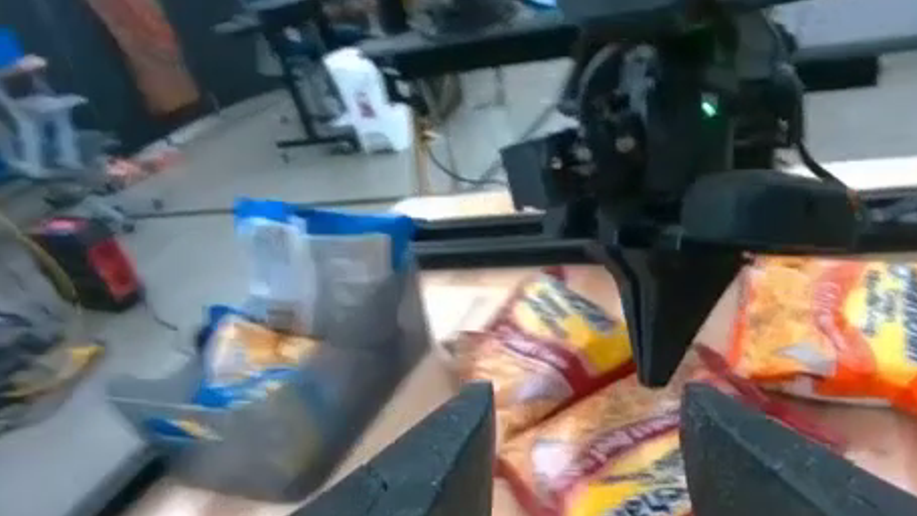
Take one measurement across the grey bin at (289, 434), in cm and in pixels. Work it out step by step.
Actual size ≈ 18.0 cm
Edge pixels: (166, 454), (427, 352)
Apparent size = √((427 - 166)² + (454 - 352)²) = 280 px
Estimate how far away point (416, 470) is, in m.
0.07
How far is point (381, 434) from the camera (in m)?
0.43
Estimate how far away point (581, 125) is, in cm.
27.8
